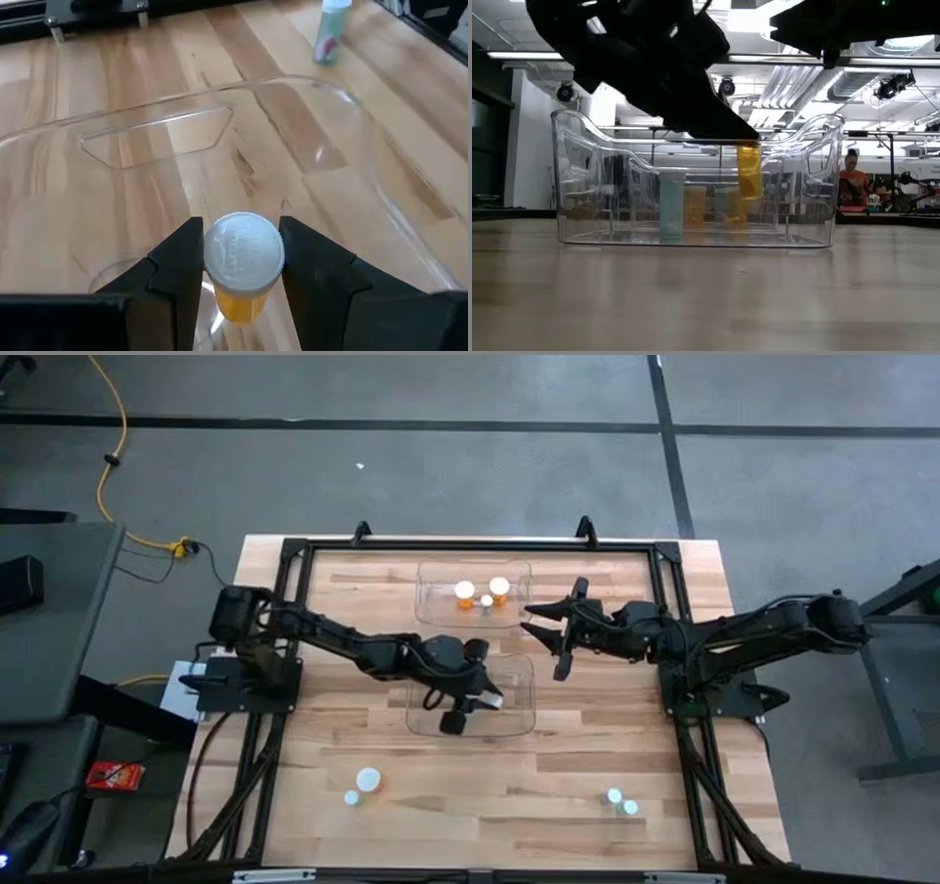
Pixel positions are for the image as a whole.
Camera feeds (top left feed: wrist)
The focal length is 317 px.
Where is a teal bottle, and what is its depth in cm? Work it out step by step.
Location: (330, 28)
Edges: (318, 29), (342, 33)
Size in the image = √((342 − 318)² + (33 − 29)²) = 24 px
Actual size ≈ 2.5 cm
Depth = focal length × actual size ÷ size in the image = 317 × 2.5 ÷ 24 = 33.0 cm
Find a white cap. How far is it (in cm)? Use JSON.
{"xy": [242, 251], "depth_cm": 9.4}
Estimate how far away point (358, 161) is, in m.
0.253
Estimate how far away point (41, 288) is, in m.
0.199
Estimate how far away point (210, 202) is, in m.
0.232
